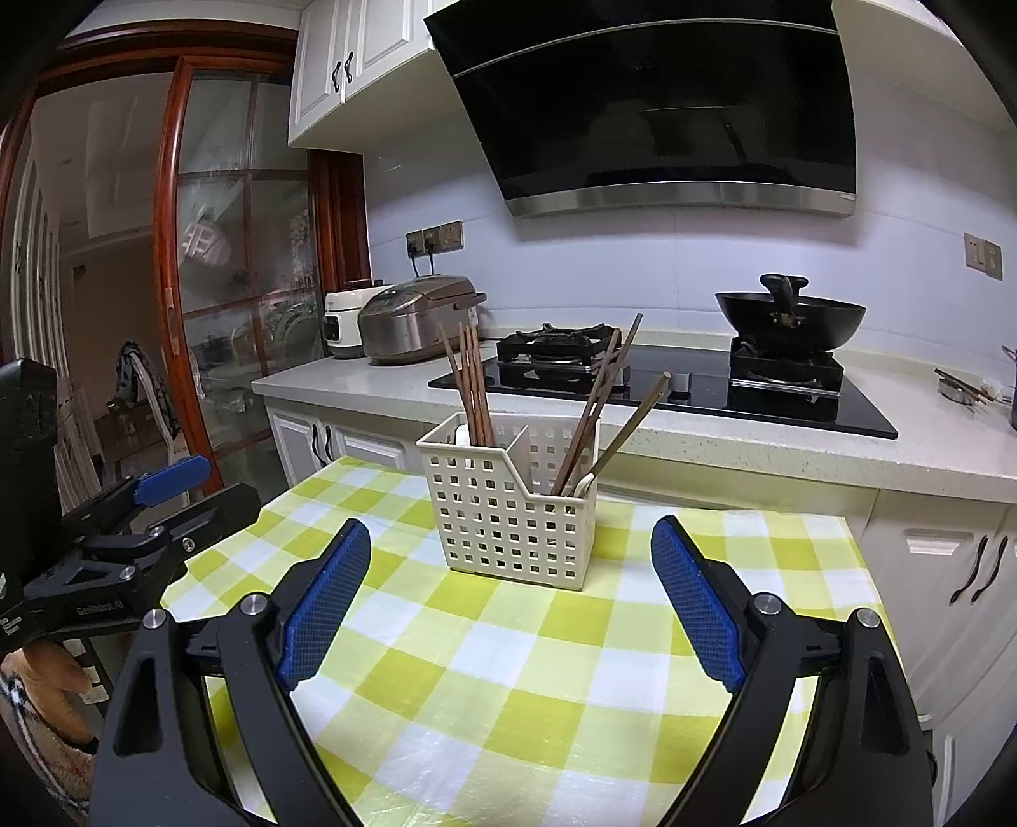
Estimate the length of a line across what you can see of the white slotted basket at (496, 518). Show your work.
Actual size ≈ 16.1 cm
Opposite edges: (502, 577), (508, 414)
Size in pixels = √((508 - 502)² + (577 - 414)²) = 163 px
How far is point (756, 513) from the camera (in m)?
0.41
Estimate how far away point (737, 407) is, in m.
0.49
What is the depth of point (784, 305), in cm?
42.9
